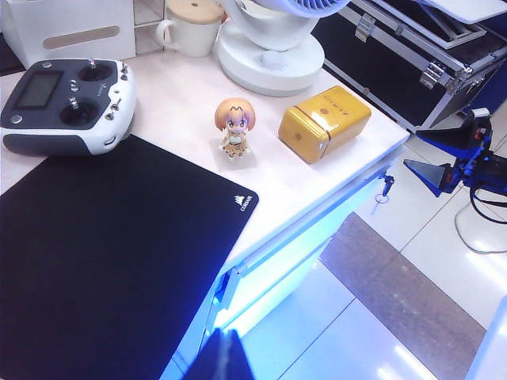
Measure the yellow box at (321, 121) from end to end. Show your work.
Actual span: about 14.5 cm
Opposite edges: (286, 144), (357, 99)
Span in pixels = sqrt((357 - 286)^2 + (144 - 99)^2) = 84 px
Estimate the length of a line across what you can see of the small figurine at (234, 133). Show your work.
Actual span: about 8.4 cm
Opposite edges: (234, 98), (234, 157)
Span in pixels = 157 - 98 = 59 px
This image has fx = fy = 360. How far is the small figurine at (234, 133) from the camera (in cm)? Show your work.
Depth = focal length * actual span / span in pixels = 360 * 8.4 / 59 = 51.3 cm
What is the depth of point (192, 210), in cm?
47.0
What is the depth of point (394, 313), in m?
1.269
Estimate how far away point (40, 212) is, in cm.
42.3
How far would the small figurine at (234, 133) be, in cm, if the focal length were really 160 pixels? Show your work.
Depth = focal length * actual span / span in pixels = 160 * 8.4 / 59 = 22.8 cm
